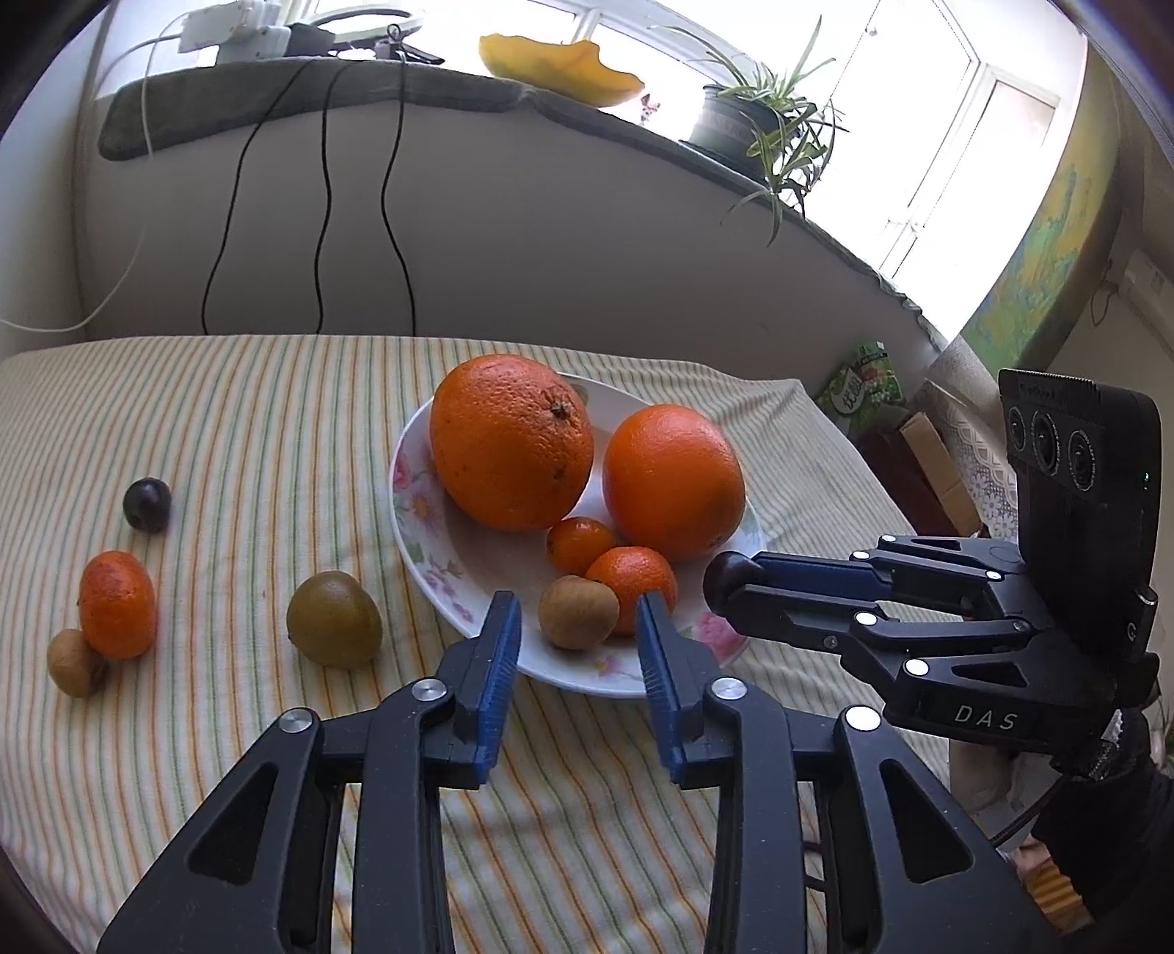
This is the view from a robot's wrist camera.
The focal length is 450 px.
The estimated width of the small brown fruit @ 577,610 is 2.6 cm.
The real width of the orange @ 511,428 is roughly 6.1 cm.
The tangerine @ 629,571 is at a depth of 16.1 cm.
